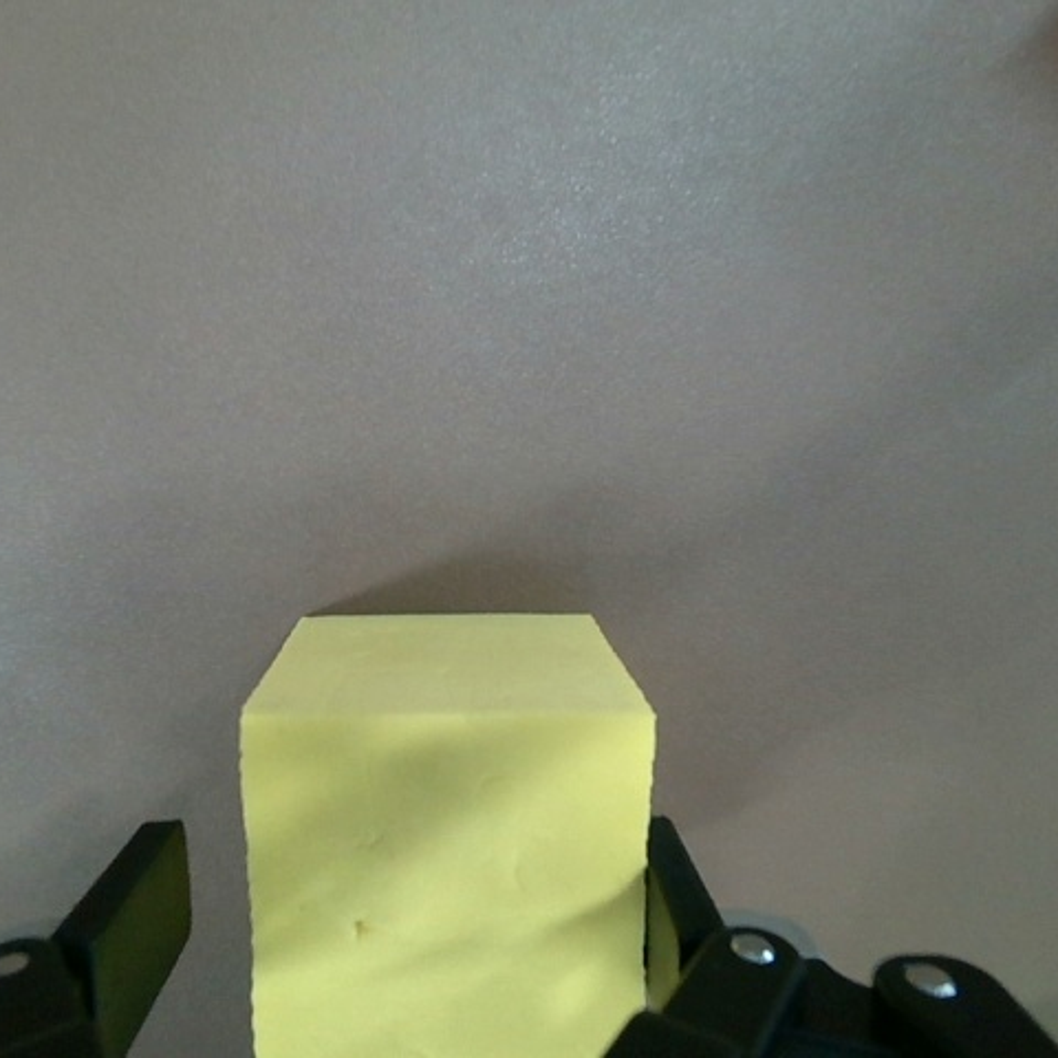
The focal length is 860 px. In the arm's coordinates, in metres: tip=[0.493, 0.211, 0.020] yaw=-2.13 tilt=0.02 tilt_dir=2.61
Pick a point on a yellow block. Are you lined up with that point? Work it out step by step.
Yellow block: pixel (446, 851)
Spot straight below the gripper: (407, 842)
Error right in the picture ≈ 0.007 m
Error up in the picture ≈ 0.016 m
Picture right, in the arm's axes = (cos(yaw), sin(yaw)) = (cos(-2.13), sin(-2.13)) = (-0.531, -0.848)
Picture up, in the arm's axes = (-sin(yaw), cos(yaw)) = (0.848, -0.531)
Move = error right * picture right + error up * picture up = 0.007 * (-0.531, -0.848) + 0.016 * (0.848, -0.531) = (0.010, -0.014) m
Goal = tip + move = (0.493, 0.211) + (0.010, -0.014) = (0.503, 0.197) m
Length of the move = sqrt(0.010^2 + (-0.014)^2) = 0.017 m
Lined up (within 0.02 m)? 0.017 < 0.02, so yes
